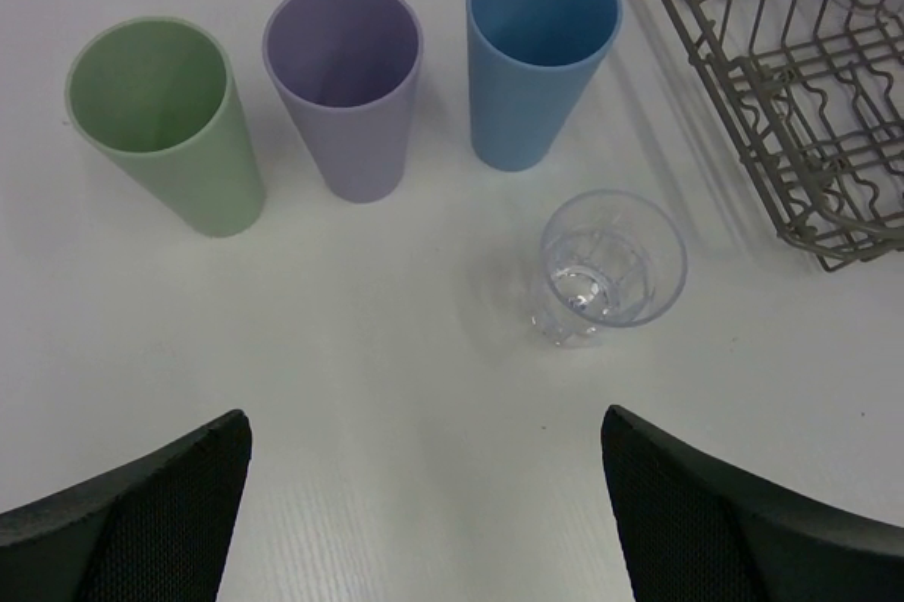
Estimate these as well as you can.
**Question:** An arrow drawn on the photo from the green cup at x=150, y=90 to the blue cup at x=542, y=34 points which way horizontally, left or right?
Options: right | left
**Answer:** right

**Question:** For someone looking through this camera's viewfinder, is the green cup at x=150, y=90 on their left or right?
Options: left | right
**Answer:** left

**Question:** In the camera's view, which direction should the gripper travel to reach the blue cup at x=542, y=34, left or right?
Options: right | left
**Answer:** right

